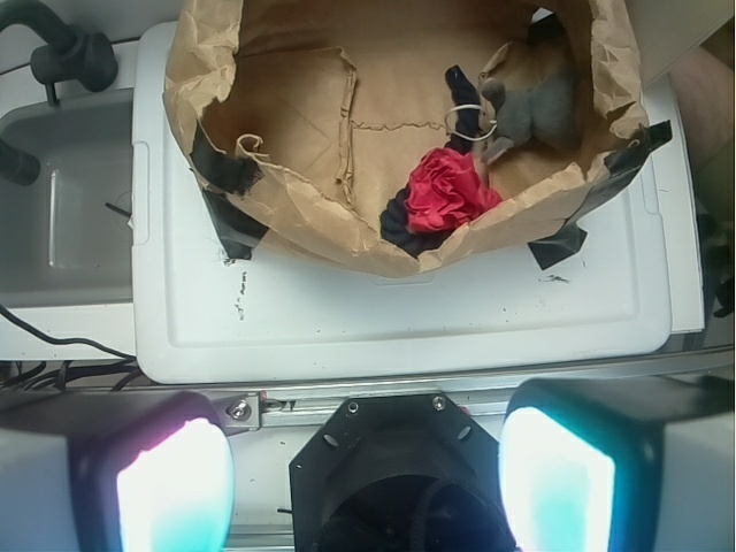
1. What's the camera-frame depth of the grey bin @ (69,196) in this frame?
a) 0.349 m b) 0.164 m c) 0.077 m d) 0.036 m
a
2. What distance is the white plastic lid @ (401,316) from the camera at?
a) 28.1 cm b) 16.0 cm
a
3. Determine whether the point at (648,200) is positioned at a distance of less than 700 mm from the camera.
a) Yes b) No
a
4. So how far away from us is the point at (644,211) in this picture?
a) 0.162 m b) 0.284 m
b
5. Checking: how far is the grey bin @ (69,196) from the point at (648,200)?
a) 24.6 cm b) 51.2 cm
b
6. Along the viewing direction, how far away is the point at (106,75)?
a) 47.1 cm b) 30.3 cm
b
